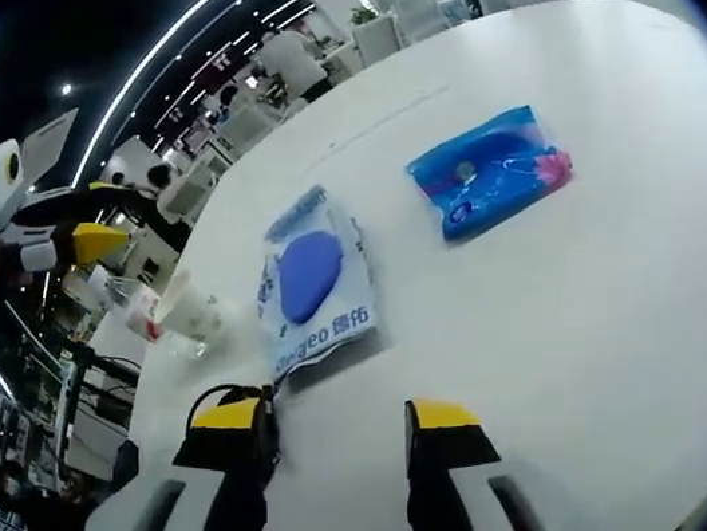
(1) Let me know the depth of point 567,333. [centimetres] Return JSON.
Solution: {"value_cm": 12.1}
(2) How much distance separates the camera from the cup at 190,319? [centimetres] Return JSON.
Solution: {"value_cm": 25.7}
(3) whats closer to the camera point 218,63 or point 446,299
Return JSON.
Solution: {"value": "point 446,299"}
(4) What depth would a depth sensor at the camera report for point 390,495? [centimetres] Return JSON.
Solution: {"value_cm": 11.9}
